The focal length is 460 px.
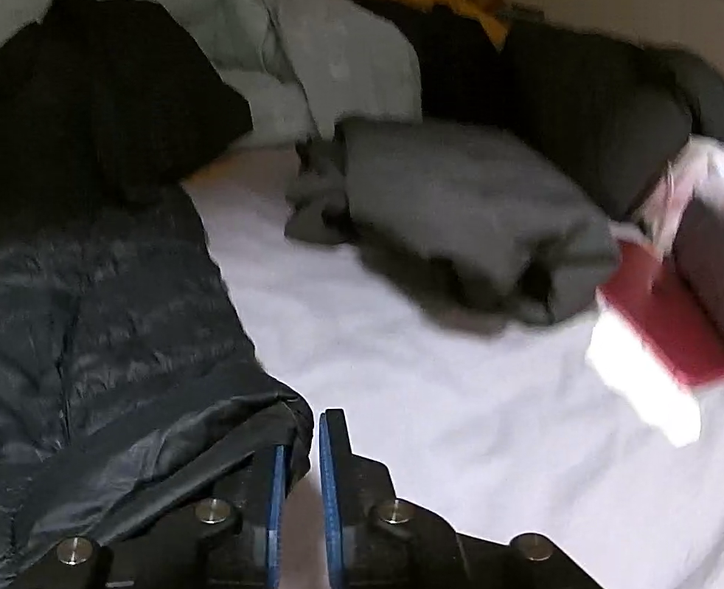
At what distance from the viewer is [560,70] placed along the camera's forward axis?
0.58 m

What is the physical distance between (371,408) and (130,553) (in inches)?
7.19

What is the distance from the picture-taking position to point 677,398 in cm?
26.4

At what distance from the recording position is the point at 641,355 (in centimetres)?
29.6

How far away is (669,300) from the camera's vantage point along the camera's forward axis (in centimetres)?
37.0

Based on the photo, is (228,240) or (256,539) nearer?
(256,539)

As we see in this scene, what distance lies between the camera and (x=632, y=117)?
48.1 cm

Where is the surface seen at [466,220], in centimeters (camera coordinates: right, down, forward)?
(5.9, -4.2, 25.0)

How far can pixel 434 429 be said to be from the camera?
233 mm

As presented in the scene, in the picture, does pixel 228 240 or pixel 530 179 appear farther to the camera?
pixel 228 240

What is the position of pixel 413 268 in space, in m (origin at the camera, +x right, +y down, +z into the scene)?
(0.041, -0.021, 0.357)

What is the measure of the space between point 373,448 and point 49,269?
0.26 metres

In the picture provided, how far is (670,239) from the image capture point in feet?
1.54

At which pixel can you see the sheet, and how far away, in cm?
(450, 435), 23.1 cm

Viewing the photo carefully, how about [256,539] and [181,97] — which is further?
[181,97]

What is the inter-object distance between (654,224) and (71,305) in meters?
0.63

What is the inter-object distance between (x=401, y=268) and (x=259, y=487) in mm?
280

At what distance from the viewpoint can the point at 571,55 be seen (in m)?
0.58
